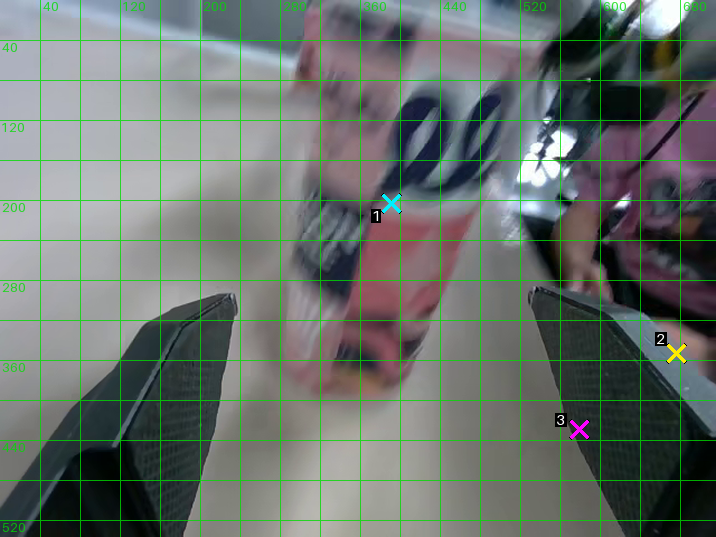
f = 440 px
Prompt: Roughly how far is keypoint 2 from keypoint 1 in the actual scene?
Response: about 83 millimetres

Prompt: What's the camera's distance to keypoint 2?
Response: about 65 millimetres

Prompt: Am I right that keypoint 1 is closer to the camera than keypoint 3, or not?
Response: no

